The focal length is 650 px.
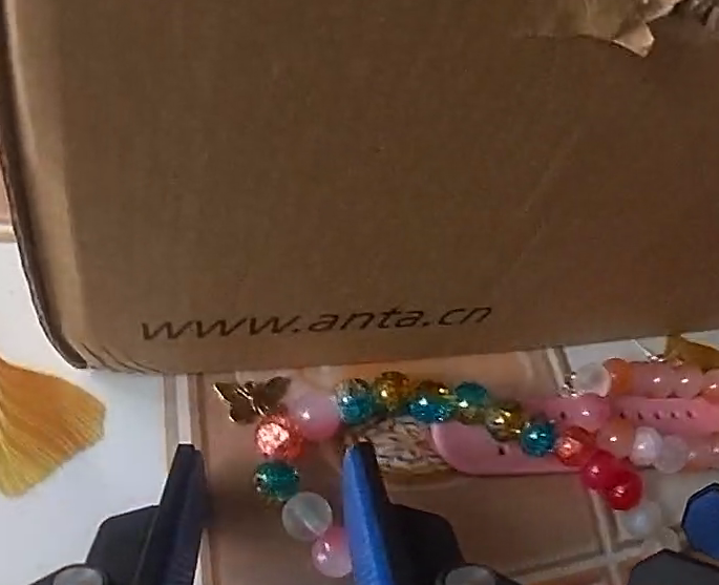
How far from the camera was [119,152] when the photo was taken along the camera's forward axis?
0.275ft

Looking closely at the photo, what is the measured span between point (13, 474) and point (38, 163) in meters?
0.072

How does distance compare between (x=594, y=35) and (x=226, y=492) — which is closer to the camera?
(x=594, y=35)

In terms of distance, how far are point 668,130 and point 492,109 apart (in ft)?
0.125

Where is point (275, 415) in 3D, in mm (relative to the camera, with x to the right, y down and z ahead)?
(-19, 28, 142)

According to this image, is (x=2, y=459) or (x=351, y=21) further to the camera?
(x=2, y=459)

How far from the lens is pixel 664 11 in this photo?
0.076m

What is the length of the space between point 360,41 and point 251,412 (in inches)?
3.57

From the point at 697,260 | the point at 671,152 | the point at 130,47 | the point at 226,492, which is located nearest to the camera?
the point at 130,47

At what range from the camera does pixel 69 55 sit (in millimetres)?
69

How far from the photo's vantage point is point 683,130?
0.104 metres

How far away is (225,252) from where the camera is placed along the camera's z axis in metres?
0.108

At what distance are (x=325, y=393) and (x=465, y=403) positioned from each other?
1.29 inches

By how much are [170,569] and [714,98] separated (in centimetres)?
11.8

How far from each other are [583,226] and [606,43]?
4.8 centimetres

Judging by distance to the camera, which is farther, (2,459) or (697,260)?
(697,260)

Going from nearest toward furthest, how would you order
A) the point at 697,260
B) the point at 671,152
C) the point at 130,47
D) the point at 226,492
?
the point at 130,47 < the point at 671,152 < the point at 226,492 < the point at 697,260

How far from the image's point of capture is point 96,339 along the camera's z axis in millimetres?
122

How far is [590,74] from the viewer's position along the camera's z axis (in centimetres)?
8.8

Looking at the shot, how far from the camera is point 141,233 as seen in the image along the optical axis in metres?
0.099

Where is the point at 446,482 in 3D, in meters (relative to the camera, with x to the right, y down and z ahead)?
(0.021, 0.044, 0.146)

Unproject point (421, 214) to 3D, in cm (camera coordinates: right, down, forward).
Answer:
(1.1, -1.3, 11.1)

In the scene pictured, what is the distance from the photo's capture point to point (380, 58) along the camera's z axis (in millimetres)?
80
